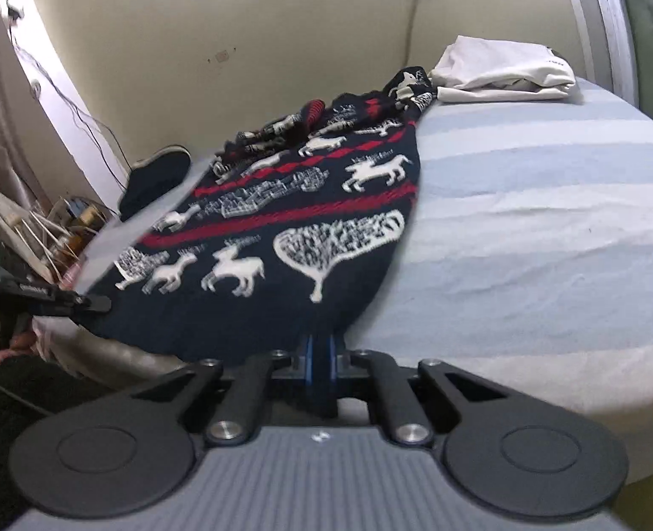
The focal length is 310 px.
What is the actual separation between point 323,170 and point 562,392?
0.314 metres

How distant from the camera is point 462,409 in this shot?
6.4 centimetres

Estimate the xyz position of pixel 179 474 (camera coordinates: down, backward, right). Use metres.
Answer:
(0.037, -0.044, -0.026)

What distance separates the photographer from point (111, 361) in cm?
28.0

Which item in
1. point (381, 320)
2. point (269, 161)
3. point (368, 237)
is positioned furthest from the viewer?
point (269, 161)

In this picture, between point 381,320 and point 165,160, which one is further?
point 165,160

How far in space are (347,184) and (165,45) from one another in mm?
731

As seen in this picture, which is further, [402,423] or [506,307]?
[506,307]

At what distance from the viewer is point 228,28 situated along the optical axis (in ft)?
1.858

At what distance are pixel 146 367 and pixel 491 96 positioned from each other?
1.640ft

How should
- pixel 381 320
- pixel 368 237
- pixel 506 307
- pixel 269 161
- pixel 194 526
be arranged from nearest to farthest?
pixel 194 526 → pixel 506 307 → pixel 381 320 → pixel 368 237 → pixel 269 161

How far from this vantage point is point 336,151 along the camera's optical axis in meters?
0.379

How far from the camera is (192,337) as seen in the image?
23.8cm

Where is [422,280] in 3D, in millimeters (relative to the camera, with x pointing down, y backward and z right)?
(9, -190, 59)

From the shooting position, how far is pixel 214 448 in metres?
0.054

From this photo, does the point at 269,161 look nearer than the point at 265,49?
Yes

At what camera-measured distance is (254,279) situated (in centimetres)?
25.8

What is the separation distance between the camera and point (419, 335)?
0.541ft

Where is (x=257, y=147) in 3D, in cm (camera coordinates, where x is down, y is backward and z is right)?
(-18.8, -48.1, -11.0)

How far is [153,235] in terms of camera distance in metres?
0.428

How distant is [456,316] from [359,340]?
5.6 centimetres

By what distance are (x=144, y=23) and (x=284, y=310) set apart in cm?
88.5

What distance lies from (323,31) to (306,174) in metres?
0.423
